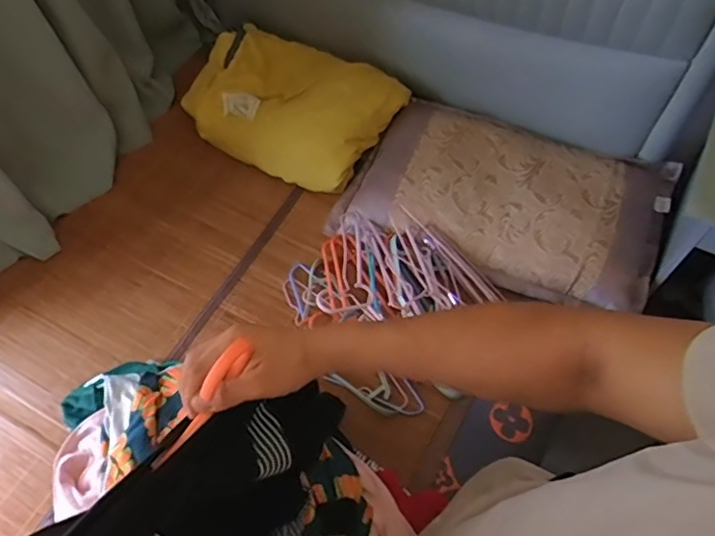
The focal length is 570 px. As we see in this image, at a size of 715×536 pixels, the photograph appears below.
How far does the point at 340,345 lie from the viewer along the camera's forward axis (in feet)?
1.710

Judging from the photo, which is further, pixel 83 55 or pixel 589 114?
pixel 589 114

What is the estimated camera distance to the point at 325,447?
96.2cm

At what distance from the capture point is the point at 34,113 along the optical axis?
1199mm

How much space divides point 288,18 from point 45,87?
2.344ft

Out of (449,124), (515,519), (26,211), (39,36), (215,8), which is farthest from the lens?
(215,8)

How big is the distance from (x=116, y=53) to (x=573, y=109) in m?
1.171

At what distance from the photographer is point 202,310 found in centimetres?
126.1

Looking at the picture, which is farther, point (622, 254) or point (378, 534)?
point (622, 254)

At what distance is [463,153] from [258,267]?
0.563 meters

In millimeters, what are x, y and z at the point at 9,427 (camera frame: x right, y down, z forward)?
(-702, 322, 1141)

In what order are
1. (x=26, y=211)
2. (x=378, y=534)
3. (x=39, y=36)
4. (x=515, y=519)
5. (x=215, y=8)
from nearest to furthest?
(x=515, y=519) < (x=378, y=534) < (x=39, y=36) < (x=26, y=211) < (x=215, y=8)

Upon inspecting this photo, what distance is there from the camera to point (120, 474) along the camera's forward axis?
878mm

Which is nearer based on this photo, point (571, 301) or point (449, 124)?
point (571, 301)

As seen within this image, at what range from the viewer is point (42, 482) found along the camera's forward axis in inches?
43.11

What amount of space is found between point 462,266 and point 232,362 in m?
0.852

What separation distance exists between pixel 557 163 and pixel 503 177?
0.142m

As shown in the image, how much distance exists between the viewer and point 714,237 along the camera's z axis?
1.097 m

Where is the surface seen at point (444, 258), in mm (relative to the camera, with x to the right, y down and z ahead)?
(196, -21, 1274)

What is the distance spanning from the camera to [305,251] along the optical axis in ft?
4.375

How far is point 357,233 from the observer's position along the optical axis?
1.325 m

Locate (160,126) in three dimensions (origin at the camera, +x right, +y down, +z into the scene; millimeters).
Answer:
(-525, -377, 1506)

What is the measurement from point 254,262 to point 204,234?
0.149 m
